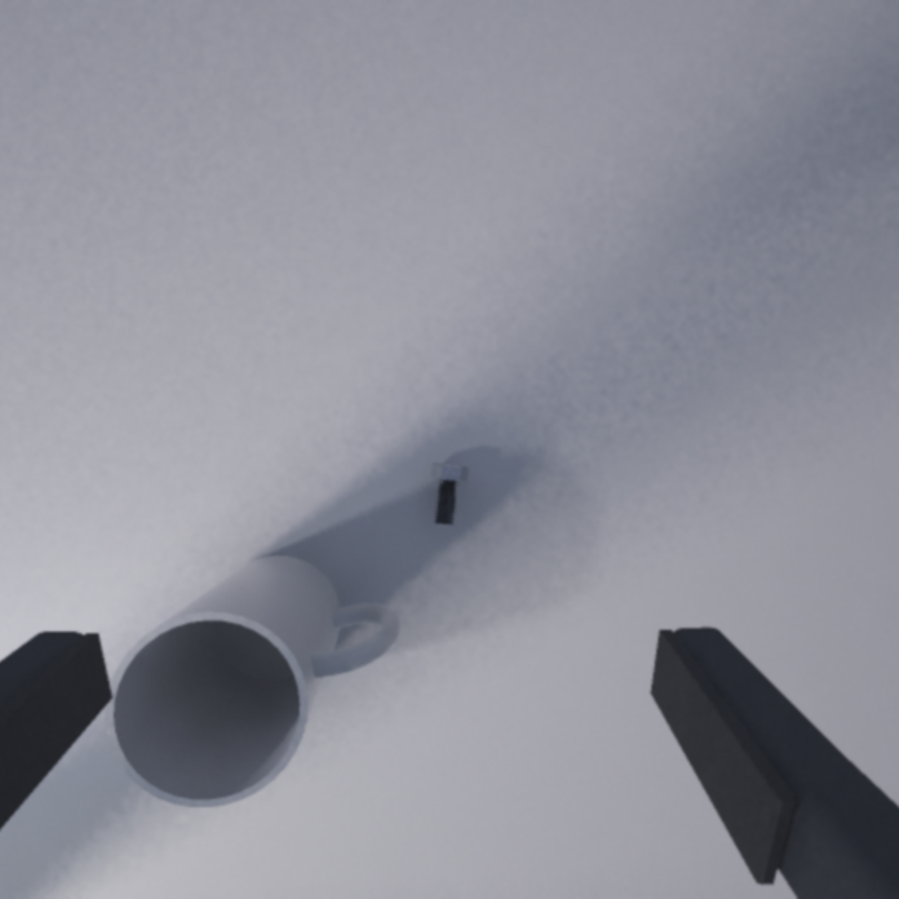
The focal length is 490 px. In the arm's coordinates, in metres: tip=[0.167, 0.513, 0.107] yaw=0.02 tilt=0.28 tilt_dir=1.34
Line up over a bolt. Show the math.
Bolt: pixel (447, 490)
Where the gripper would land: (397, 516)
Error right in the picture ≈ 0.028 m
Error up in the picture ≈ 0.016 m
Picture right, in the arm's axes = (cos(yaw), sin(yaw)) = (cos(0.02), sin(0.02)) = (1.000, 0.020)
Picture up, in the arm's axes = (-sin(yaw), cos(yaw)) = (-0.020, 1.000)
Move = error right * picture right + error up * picture up = 0.028 * (1.000, 0.020) + 0.016 * (-0.020, 1.000) = (0.028, 0.017) m
Goal = tip + move = (0.167, 0.513) + (0.028, 0.017) = (0.195, 0.530) m
Distance to move = sqrt(0.028^2 + 0.017^2) = 0.033 m
Lined up before moving (within 0.02 m)? 0.033 >= 0.02, so no
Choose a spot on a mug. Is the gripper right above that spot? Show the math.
Mug: pixel (233, 683)
Where the gripper would land: (397, 516)
Error right in the picture ≈ -0.089 m
Error up in the picture ≈ -0.087 m
Picture right, in the arm's axes = (cos(yaw), sin(yaw)) = (cos(0.02), sin(0.02)) = (1.000, 0.020)
Picture up, in the arm's axes = (-sin(yaw), cos(yaw)) = (-0.020, 1.000)
Move = error right * picture right + error up * picture up = -0.089 * (1.000, 0.020) + (-0.087) * (-0.020, 1.000) = (-0.087, -0.089) m
Goal = tip + move = (0.167, 0.513) + (-0.087, -0.089) = (0.080, 0.424) m
Distance to move = sqrt((-0.087)^2 + (-0.089)^2) = 0.124 m
Lined up (within 0.02 m)? 0.124 >= 0.02, so no
